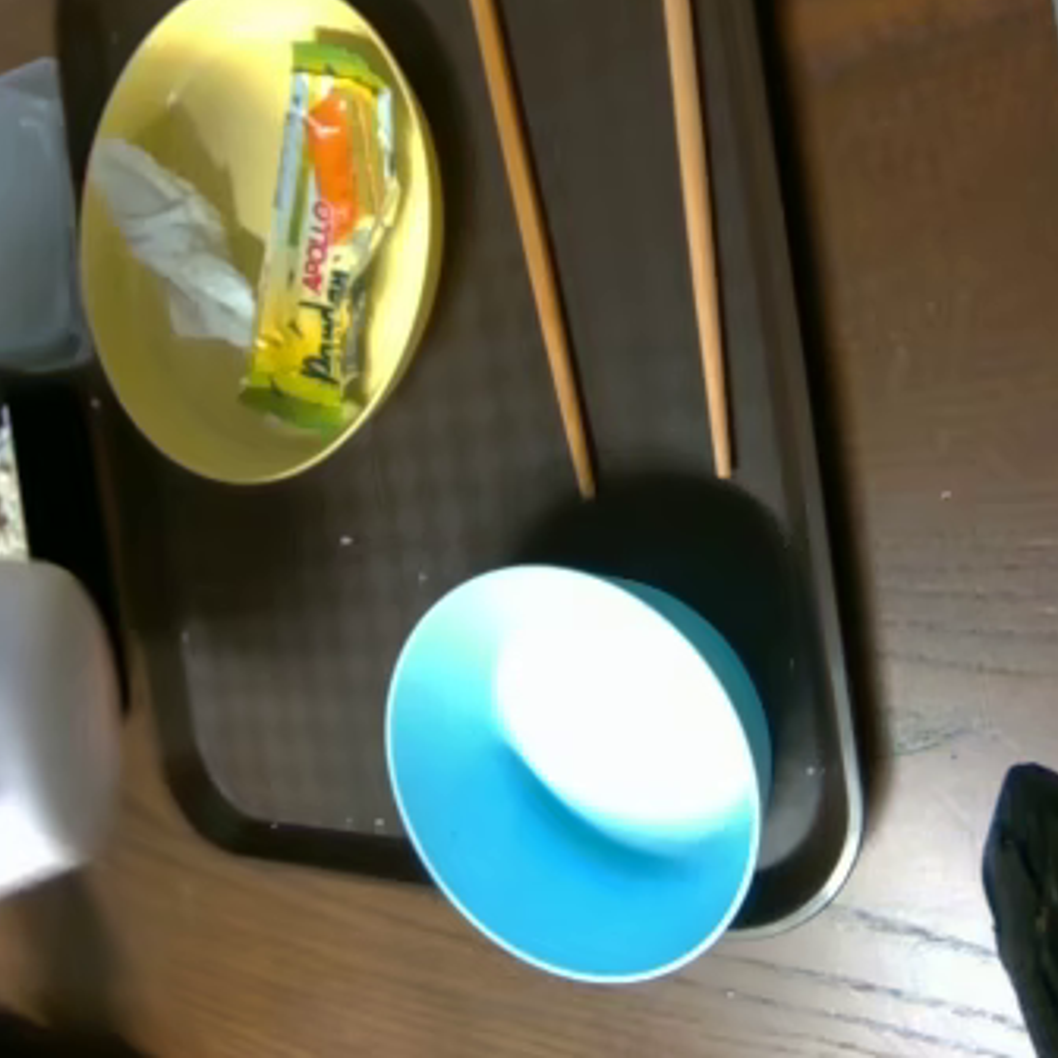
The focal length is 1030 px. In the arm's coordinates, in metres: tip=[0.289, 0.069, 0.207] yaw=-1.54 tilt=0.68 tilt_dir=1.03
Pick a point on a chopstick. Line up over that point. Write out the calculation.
Chopstick: pixel (517, 165)
Where the gripper would land: (925, 564)
Gap right in the picture ≈ -0.123 m
Gap up in the picture ≈ 0.118 m
Picture right, in the arm's axes = (cos(yaw), sin(yaw)) = (cos(-1.54), sin(-1.54)) = (0.031, -1.000)
Picture up, in the arm's axes = (-sin(yaw), cos(yaw)) = (1.000, 0.031)
Move = gap right * picture right + gap up * picture up = -0.123 * (0.031, -1.000) + 0.118 * (1.000, 0.031) = (0.114, 0.127) m
Goal = tip + move = (0.289, 0.069) + (0.114, 0.127) = (0.403, 0.196) m
Length of the move = sqrt(0.114^2 + 0.127^2) = 0.171 m
Lined up before the move (within 0.02 m)? 0.171 >= 0.02, so no
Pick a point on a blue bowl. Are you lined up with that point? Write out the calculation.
Blue bowl: pixel (580, 747)
Where the gripper would land: (925, 564)
Gap right in the picture ≈ -0.101 m
Gap up in the picture ≈ -0.069 m
Picture right, in the arm's axes = (cos(yaw), sin(yaw)) = (cos(-1.54), sin(-1.54)) = (0.031, -1.000)
Picture up, in the arm's axes = (-sin(yaw), cos(yaw)) = (1.000, 0.031)
Move = gap right * picture right + gap up * picture up = -0.101 * (0.031, -1.000) + (-0.069) * (1.000, 0.031) = (-0.072, 0.099) m
Goal = tip + move = (0.289, 0.069) + (-0.072, 0.099) = (0.217, 0.168) m
Length of the move = sqrt((-0.072)^2 + 0.099^2) = 0.122 m
Lined up (within 0.02 m)? 0.122 >= 0.02, so no
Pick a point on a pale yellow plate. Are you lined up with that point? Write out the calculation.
Pale yellow plate: pixel (203, 92)
Where the gripper would land: (925, 564)
Gap right in the picture ≈ -0.266 m
Gap up in the picture ≈ 0.164 m
Picture right, in the arm's axes = (cos(yaw), sin(yaw)) = (cos(-1.54), sin(-1.54)) = (0.031, -1.000)
Picture up, in the arm's axes = (-sin(yaw), cos(yaw)) = (1.000, 0.031)
Move = gap right * picture right + gap up * picture up = -0.266 * (0.031, -1.000) + 0.164 * (1.000, 0.031) = (0.156, 0.271) m
Goal = tip + move = (0.289, 0.069) + (0.156, 0.271) = (0.445, 0.340) m
Length of the move = sqrt(0.156^2 + 0.271^2) = 0.313 m
Lined up (within 0.02 m)? 0.313 >= 0.02, so no
